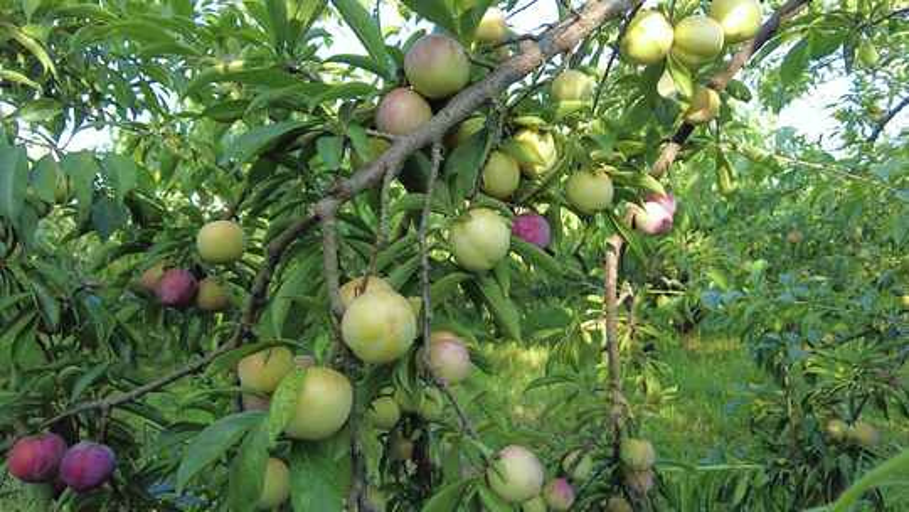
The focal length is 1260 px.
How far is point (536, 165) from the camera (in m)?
0.910
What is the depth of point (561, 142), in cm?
92.0
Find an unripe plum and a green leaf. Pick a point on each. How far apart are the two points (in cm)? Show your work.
Unripe plum: at (379, 327), depth ≈ 73.4 cm
Green leaf: at (214, 443), depth ≈ 73.6 cm
Gap across the image ≈ 11.8 cm
Depth gap = 73.6 − 73.4 = 0.2 cm
Total distance = √(gap across the image² + depth gap²) = √(11.8² + 0.2²) = 11.8 cm
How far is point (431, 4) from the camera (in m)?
0.863
